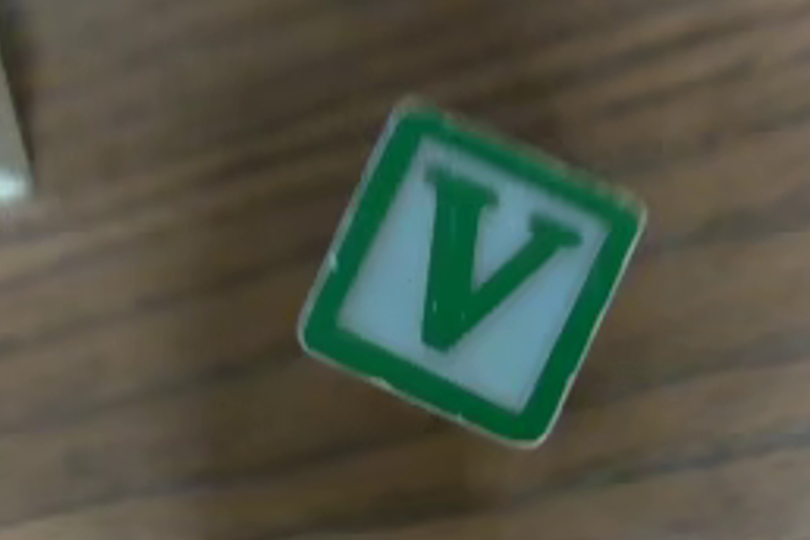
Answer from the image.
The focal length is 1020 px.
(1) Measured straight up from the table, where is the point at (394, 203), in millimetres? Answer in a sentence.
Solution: The point at (394, 203) is 30 millimeters above the table.
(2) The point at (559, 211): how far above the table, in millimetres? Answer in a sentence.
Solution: Relative to the table, the height of the point at (559, 211) is 30 millimeters.
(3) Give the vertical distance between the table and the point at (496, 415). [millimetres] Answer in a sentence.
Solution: The point at (496, 415) is 30 millimeters above the table.
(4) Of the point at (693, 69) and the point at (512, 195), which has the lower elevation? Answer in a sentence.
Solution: The one that's lower is the point at (693, 69).
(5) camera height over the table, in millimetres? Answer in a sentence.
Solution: The camera is 141 millimeters above the table.
